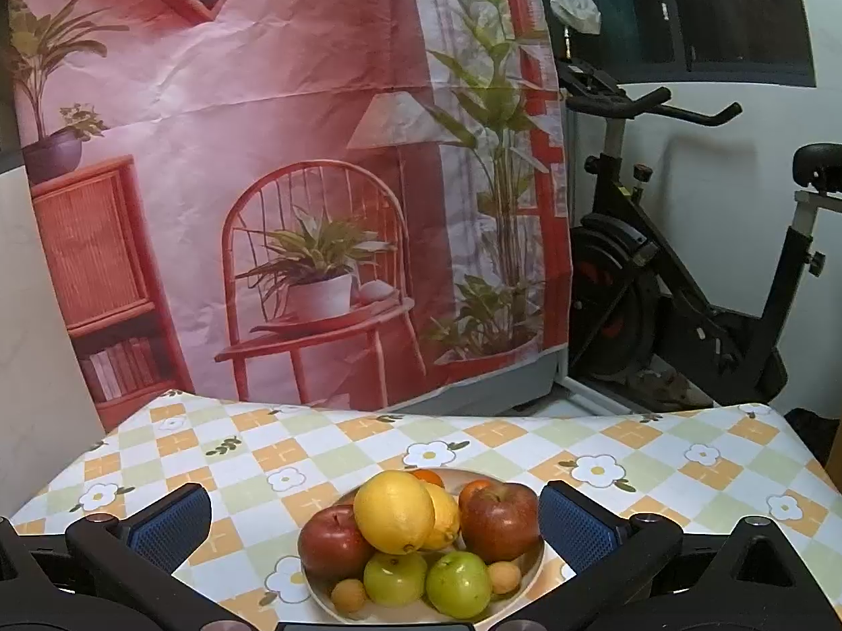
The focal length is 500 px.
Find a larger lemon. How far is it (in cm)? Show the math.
Position in the image: (392, 504)
Opposite edges: (357, 525), (431, 500)
Size in the image = √((431 − 357)² + (525 − 500)²) = 78 px
Real size ≈ 5.4 cm
Depth = focal length × real size ÷ size in the image = 500 × 5.4 ÷ 78 = 34.6 cm
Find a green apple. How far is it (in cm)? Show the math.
Position in the image: (392, 576)
Opposite edges: (363, 579), (425, 579)
Size in the image = 425 − 363 = 62 px
Real size ≈ 4.3 cm
Depth = focal length × real size ÷ size in the image = 500 × 4.3 ÷ 62 = 34.7 cm
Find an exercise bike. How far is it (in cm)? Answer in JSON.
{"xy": [635, 303], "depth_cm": 123.5}
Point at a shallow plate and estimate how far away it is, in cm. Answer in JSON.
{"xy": [418, 613], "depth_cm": 32.8}
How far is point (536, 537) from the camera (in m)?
0.35
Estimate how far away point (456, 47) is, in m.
0.98
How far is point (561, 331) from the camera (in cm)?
138.3
